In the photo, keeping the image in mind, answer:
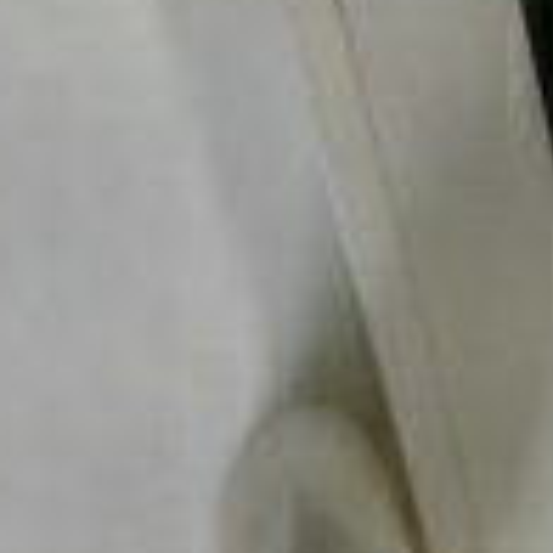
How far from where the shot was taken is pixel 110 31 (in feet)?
0.444

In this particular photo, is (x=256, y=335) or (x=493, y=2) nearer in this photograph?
(x=493, y=2)

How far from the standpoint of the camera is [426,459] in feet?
0.401

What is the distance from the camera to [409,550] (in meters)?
0.133

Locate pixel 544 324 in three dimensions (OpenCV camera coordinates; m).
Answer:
(0.036, 0.004, 0.120)

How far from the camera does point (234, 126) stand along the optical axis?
13.8 cm

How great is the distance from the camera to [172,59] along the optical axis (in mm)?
137

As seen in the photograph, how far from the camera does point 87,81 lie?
136 mm

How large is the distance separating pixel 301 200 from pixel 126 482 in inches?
1.51

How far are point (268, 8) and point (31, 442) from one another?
0.176 feet

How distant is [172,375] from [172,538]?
1.6 centimetres

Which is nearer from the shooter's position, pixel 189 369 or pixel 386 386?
pixel 386 386

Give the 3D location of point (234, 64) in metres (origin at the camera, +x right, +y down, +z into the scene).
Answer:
(-0.006, -0.018, 0.137)

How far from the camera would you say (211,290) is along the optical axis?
0.464 feet

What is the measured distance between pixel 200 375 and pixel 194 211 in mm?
15

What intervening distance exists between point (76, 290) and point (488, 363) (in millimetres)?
63

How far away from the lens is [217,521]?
0.145 m

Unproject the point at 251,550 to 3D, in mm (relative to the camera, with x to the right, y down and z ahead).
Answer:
(-4, 23, 134)

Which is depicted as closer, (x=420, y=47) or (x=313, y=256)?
(x=420, y=47)

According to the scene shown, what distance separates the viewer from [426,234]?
11.8cm

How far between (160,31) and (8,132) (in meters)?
0.024
